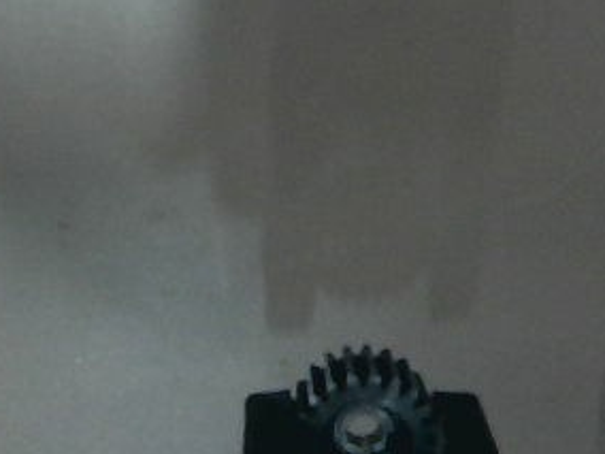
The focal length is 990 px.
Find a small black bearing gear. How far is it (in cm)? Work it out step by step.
Pixel: (361, 403)
Edge pixels: (304, 433), (431, 420)
Span in the image = sqrt((431 - 304)^2 + (433 - 420)^2) = 128 px
Physical span ≈ 1.9 cm
Distance = focal length * physical span / span in the image = 990 * 1.9 / 128 = 14.7 cm
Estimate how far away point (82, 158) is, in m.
0.163
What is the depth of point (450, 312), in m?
0.177
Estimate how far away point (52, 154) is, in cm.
16.3
